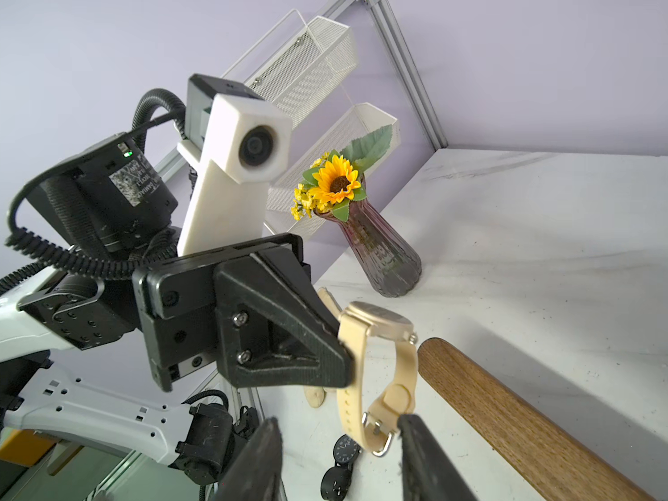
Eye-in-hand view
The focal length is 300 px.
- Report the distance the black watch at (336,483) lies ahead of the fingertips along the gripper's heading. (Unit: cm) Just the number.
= 16.9
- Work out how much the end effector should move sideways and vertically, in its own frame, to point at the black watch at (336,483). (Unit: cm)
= left 0.5, down 33.4
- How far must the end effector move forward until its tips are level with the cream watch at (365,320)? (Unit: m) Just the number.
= 0.037
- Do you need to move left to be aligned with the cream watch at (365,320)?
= no
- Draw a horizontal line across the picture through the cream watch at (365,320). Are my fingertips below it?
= yes
